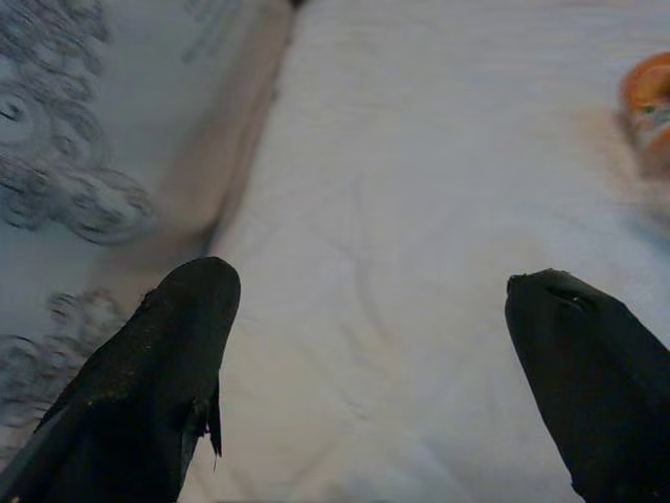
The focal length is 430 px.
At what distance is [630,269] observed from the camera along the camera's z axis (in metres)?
0.291

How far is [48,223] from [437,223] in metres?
0.298

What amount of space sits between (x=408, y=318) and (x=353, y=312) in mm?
44

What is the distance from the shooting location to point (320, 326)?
0.334 m

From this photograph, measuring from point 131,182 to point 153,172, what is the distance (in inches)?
1.51

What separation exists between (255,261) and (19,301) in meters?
0.187

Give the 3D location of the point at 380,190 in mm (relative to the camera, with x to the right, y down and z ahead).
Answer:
(41, -62, 422)

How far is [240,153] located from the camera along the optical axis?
0.556m

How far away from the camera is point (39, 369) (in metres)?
0.270

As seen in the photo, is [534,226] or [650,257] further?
[534,226]

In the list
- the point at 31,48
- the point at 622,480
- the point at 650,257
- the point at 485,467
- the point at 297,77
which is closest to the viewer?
the point at 622,480

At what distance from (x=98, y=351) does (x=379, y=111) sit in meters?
0.506

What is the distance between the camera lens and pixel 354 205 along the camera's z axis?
418 mm

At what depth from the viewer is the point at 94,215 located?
33.4 centimetres

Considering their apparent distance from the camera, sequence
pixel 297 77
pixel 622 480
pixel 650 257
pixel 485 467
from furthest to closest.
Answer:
pixel 297 77 → pixel 650 257 → pixel 485 467 → pixel 622 480

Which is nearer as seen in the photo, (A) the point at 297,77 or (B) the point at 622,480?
(B) the point at 622,480

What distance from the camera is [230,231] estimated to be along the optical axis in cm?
46.0

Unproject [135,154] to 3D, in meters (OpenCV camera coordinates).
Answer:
(-0.193, -0.094, 0.406)

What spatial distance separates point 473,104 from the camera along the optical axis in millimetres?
476

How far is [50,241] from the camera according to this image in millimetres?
299

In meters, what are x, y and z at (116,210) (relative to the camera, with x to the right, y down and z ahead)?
(-0.184, -0.036, 0.354)

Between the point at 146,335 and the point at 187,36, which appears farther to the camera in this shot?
the point at 187,36

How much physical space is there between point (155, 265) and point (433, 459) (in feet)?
0.924
